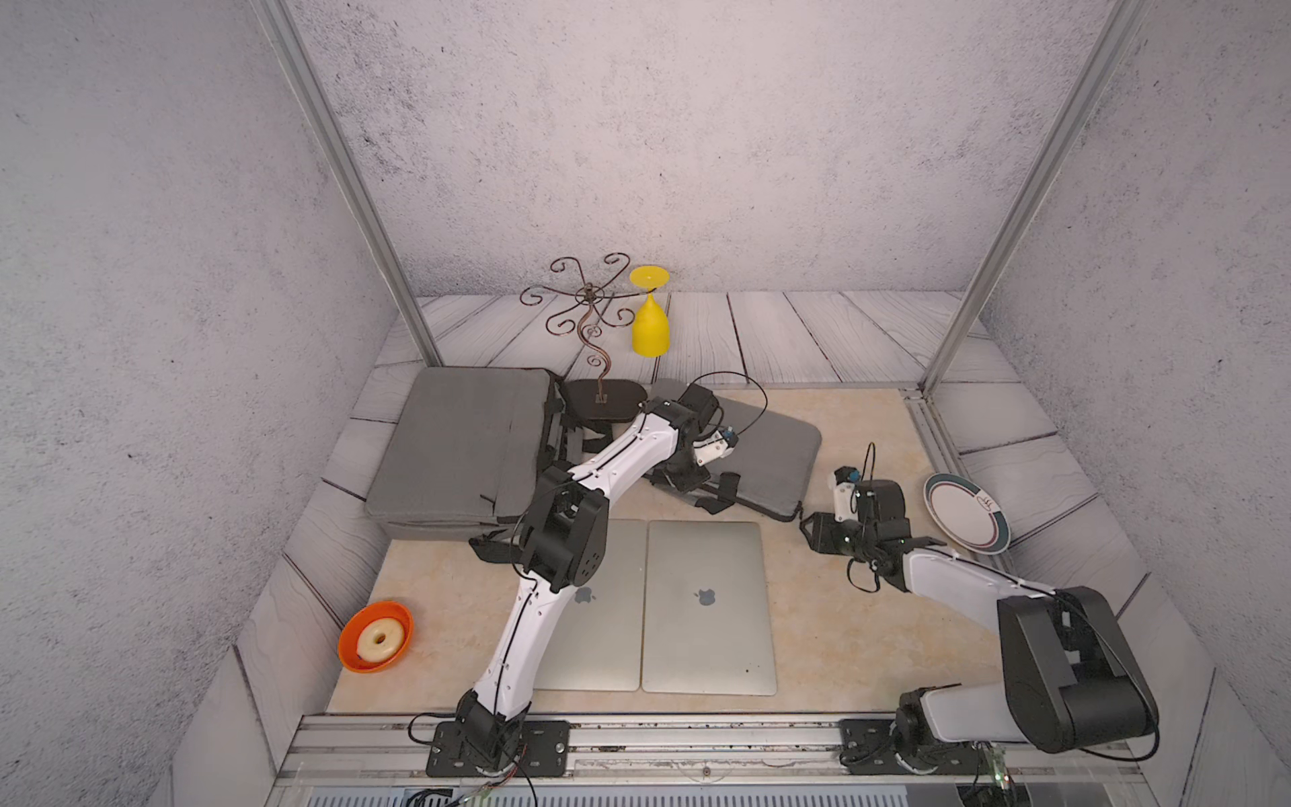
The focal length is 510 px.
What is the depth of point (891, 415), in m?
1.196
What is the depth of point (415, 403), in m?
1.093
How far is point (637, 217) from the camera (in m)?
0.959
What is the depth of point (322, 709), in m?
0.811
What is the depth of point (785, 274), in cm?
105.0
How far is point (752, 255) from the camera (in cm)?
102.3
